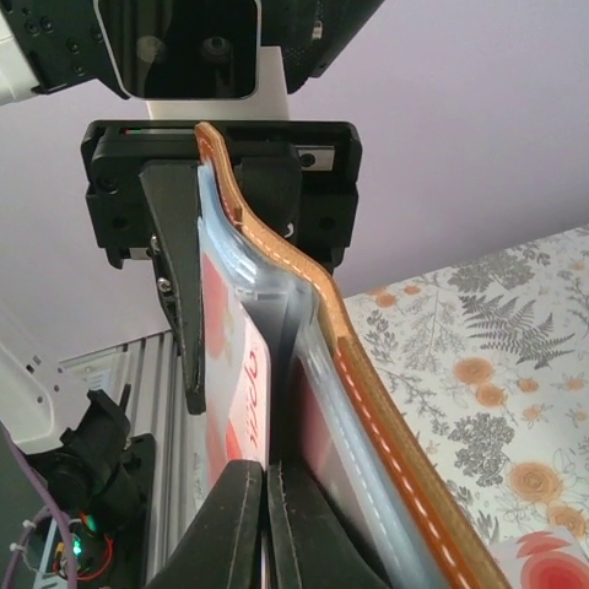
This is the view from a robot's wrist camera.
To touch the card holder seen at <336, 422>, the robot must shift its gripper 0.9 cm right, 2.4 cm up and 1.1 cm back.
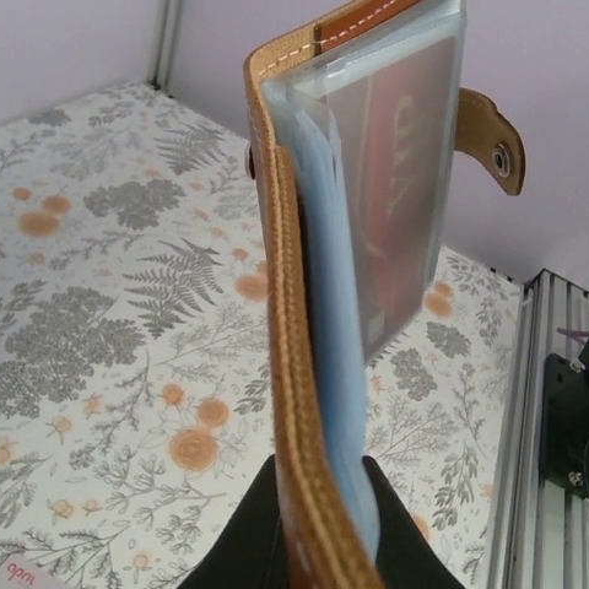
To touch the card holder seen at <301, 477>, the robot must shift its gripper 0.3 cm left, 2.4 cm up and 2.3 cm back.
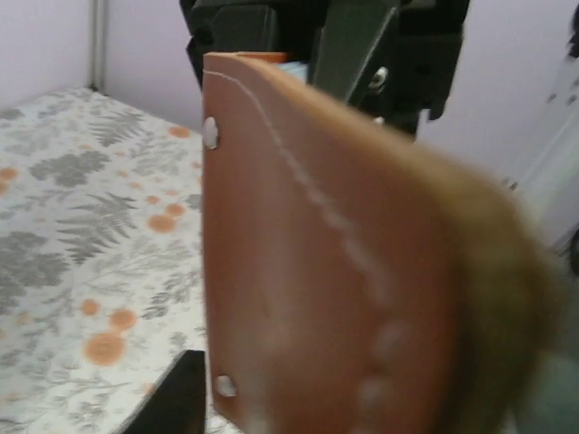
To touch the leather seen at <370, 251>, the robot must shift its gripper 1.8 cm right, 4.5 cm up and 2.2 cm back.
